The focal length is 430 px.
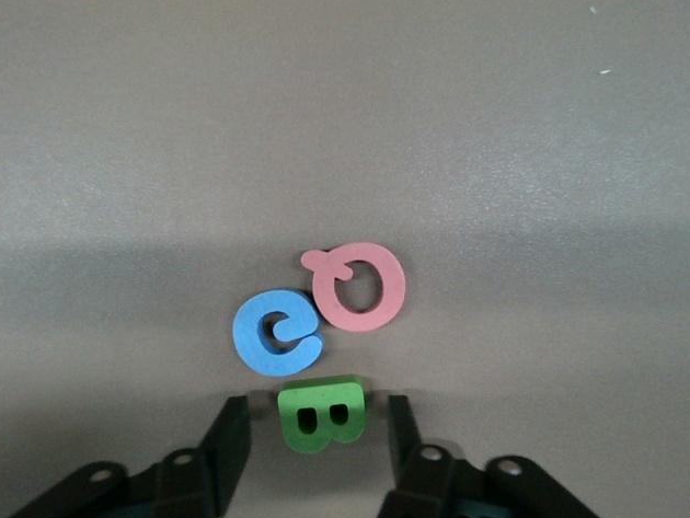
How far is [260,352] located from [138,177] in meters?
0.079

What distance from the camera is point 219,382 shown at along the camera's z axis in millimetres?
161

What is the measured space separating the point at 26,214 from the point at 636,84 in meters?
0.232

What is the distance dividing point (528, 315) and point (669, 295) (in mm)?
54

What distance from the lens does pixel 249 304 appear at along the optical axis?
0.151 metres

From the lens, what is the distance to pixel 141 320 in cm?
16.0

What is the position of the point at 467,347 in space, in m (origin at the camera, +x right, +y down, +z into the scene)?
(0.046, 0.034, 0.160)

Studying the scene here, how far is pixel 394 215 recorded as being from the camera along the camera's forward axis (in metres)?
0.157

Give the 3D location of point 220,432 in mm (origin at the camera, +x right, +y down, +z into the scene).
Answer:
(-38, 53, 130)

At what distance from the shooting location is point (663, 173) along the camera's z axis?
15.5 cm

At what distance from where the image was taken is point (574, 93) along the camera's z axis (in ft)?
0.505

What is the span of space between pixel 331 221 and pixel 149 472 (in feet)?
0.319

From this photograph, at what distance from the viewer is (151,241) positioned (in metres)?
0.159

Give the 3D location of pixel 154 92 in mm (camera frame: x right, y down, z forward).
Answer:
(-70, -61, 156)

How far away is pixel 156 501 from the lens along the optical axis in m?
0.090

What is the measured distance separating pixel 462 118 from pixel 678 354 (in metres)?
0.121

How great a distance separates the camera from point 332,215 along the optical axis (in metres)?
0.157

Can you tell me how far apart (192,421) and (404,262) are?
0.334 feet
